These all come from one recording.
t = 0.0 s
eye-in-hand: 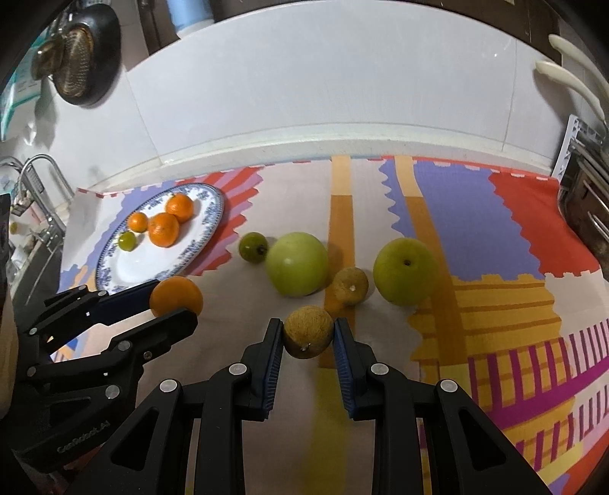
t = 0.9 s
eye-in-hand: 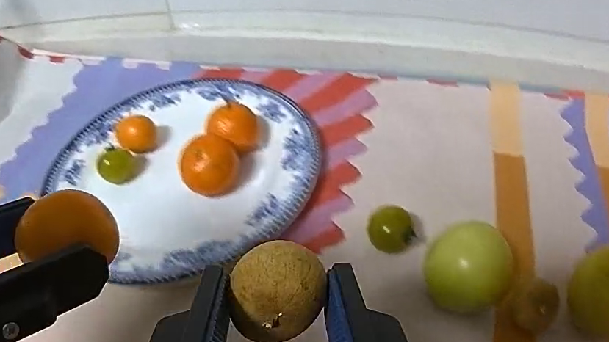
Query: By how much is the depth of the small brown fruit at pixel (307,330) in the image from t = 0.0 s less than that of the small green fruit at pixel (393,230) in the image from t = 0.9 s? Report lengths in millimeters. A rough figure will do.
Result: 143
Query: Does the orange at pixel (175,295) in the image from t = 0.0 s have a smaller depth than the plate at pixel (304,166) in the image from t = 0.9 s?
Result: yes
